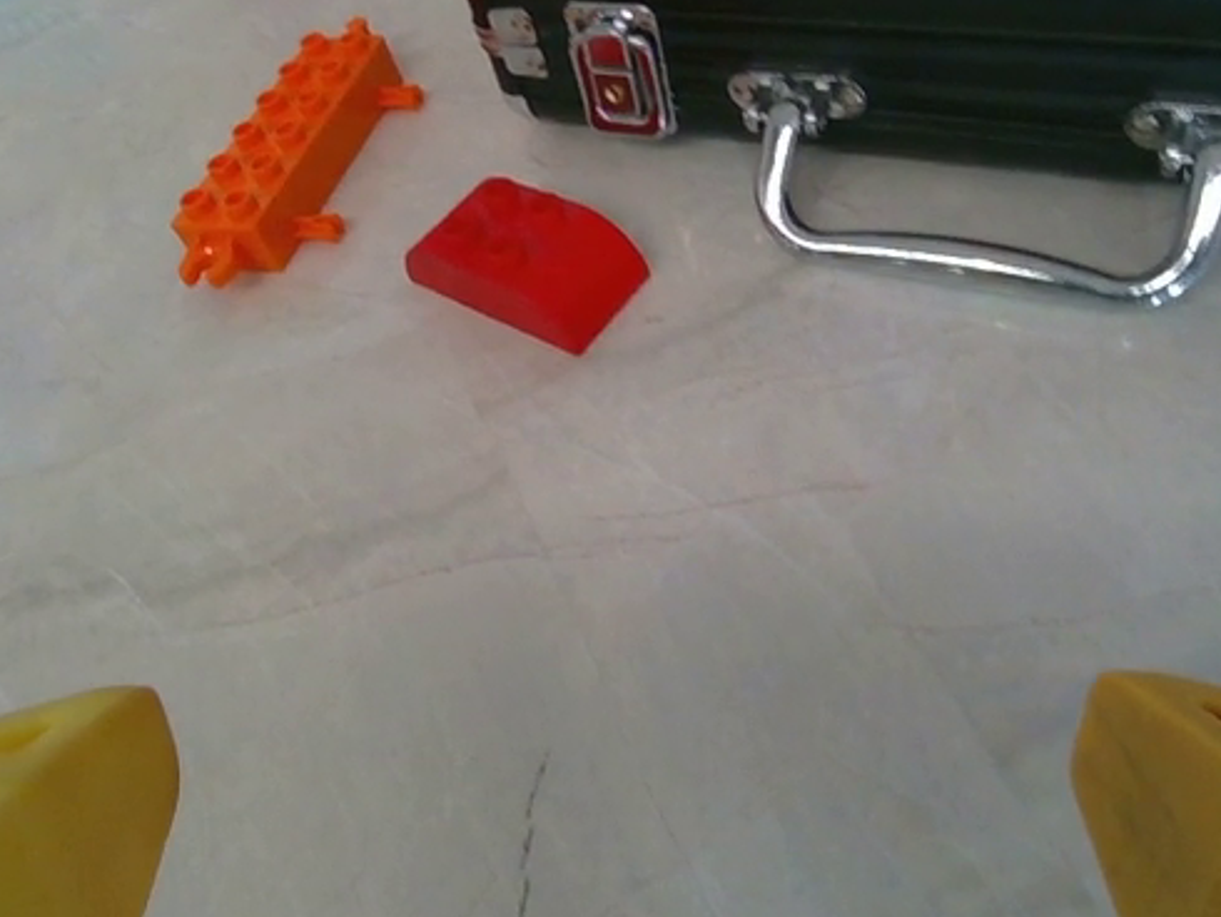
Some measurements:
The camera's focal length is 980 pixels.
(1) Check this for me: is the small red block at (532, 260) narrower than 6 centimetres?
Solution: yep
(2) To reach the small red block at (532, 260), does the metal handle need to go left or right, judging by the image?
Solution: left
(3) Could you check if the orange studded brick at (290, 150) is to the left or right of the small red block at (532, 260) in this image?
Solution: left
